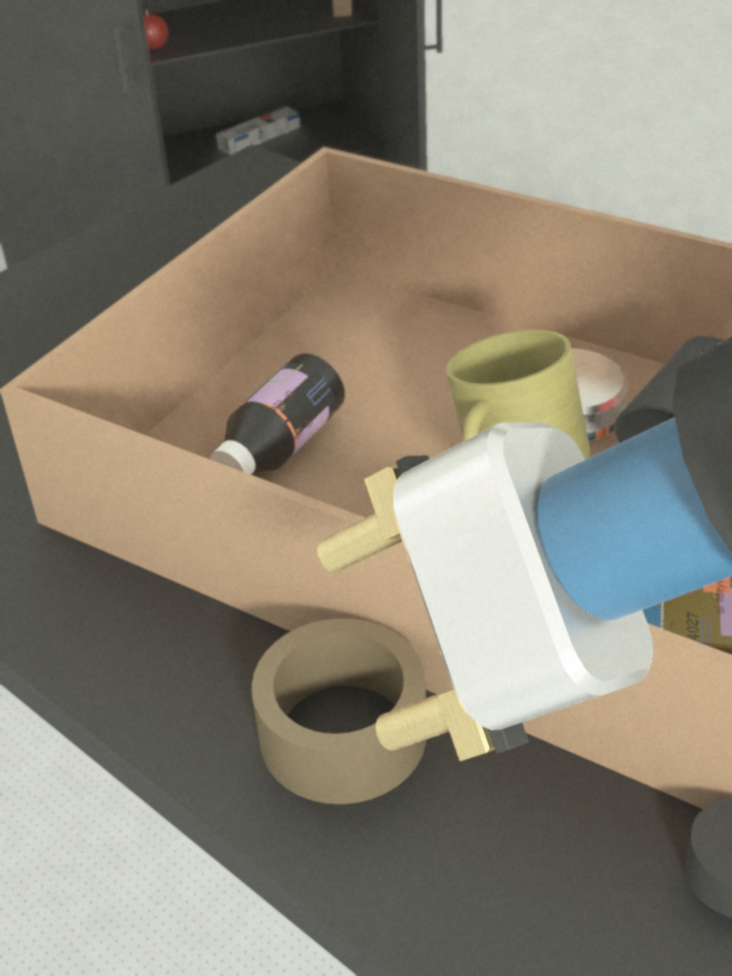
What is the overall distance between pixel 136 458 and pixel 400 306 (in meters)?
0.382

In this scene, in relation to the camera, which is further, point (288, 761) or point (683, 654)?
point (288, 761)

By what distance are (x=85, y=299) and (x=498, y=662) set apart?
0.837 metres

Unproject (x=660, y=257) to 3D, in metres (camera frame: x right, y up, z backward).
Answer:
(0.228, 0.178, -0.985)

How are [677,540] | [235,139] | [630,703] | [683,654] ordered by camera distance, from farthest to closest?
[235,139] → [630,703] → [683,654] → [677,540]

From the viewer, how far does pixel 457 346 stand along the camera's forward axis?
1073 millimetres

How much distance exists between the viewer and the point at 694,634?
80.3 cm

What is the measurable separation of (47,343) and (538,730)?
0.583 metres

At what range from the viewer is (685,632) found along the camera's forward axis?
80.4 centimetres

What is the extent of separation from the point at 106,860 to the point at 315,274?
97.4 cm

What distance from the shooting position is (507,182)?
3.179 m

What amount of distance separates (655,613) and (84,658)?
1.211 ft

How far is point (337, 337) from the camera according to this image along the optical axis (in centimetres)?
109.1

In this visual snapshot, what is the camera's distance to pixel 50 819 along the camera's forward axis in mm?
1803

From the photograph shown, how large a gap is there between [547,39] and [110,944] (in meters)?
3.070

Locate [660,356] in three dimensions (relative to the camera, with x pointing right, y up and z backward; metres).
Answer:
(0.240, 0.107, -1.039)

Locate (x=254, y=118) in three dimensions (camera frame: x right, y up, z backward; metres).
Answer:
(-0.253, 0.834, -2.883)

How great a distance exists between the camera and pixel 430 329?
3.591 ft

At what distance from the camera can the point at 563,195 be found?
311.4 centimetres

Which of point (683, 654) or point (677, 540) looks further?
point (683, 654)

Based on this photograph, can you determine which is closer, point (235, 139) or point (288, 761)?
point (288, 761)

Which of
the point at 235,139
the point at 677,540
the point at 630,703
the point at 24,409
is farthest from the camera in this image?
the point at 235,139

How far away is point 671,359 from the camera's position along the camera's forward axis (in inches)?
33.50
